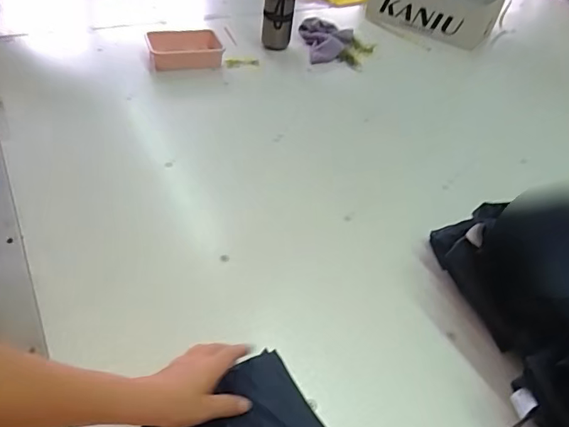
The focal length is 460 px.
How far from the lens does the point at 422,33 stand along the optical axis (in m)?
1.405

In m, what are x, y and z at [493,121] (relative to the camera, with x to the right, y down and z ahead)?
(0.557, -0.246, 1.260)

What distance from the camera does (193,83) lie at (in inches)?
41.05

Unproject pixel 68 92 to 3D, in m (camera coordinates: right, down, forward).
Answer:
(-0.500, -0.280, 1.050)

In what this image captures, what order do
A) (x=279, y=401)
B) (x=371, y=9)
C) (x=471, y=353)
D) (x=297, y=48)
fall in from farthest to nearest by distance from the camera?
1. (x=371, y=9)
2. (x=297, y=48)
3. (x=471, y=353)
4. (x=279, y=401)

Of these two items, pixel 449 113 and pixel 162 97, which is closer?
pixel 162 97

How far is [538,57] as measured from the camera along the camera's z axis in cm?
137.8

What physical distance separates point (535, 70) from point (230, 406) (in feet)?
4.242

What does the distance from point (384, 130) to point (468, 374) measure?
2.403 ft

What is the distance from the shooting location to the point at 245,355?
0.526 meters

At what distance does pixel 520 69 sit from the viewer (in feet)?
4.414

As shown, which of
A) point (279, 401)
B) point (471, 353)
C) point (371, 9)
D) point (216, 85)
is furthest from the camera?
point (371, 9)

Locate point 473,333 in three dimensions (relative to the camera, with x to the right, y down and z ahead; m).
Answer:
(0.252, 0.161, 0.628)

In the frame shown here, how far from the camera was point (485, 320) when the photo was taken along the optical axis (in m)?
0.632

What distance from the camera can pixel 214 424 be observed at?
18.46 inches

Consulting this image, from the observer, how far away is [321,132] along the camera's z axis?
1156mm

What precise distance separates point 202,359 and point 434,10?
127.6 cm

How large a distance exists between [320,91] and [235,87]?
0.221 meters

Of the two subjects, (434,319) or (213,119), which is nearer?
(434,319)

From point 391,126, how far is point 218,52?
0.467 m

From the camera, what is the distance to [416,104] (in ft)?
4.060

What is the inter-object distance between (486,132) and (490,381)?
843 mm
